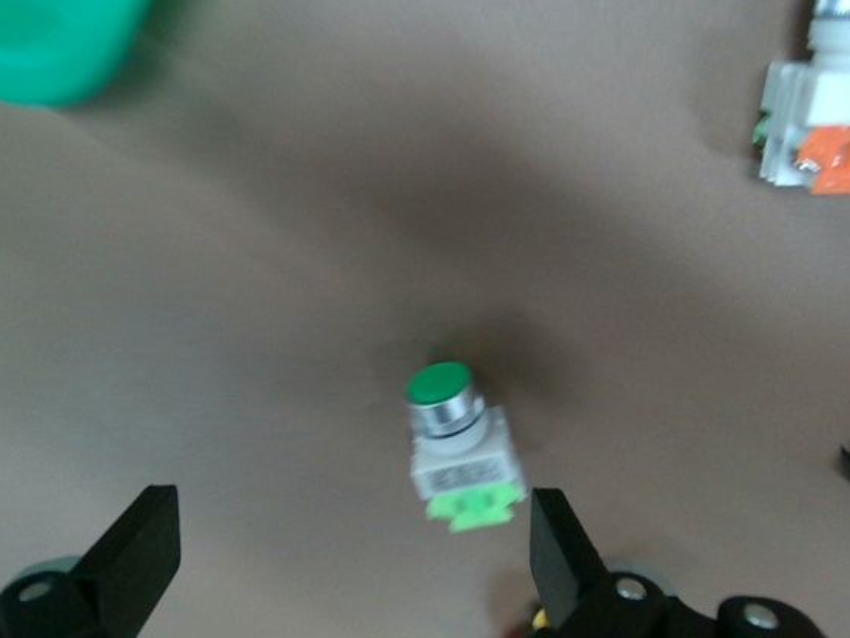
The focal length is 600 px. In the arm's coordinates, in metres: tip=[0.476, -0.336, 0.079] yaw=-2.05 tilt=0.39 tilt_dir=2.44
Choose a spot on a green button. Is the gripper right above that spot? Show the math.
Green button: pixel (445, 379)
Going straight down, the gripper lands at: (384, 344)
Error right in the image: about 0.024 m
Error up in the image: about -0.007 m
Image right, in the arm's axes = (cos(yaw), sin(yaw)) = (cos(-2.05), sin(-2.05)) = (-0.461, -0.887)
Image up, in the arm's axes = (-sin(yaw), cos(yaw)) = (0.887, -0.461)
Move = error right * image right + error up * image up = 0.024 * (-0.461, -0.887) + (-0.007) * (0.887, -0.461) = (-0.017, -0.018) m
Target = tip + move = (0.476, -0.336) + (-0.017, -0.018) = (0.459, -0.354) m
Distance to move = sqrt((-0.017)^2 + (-0.018)^2) = 0.025 m
Lined up (within 0.02 m)? 0.025 >= 0.02, so no
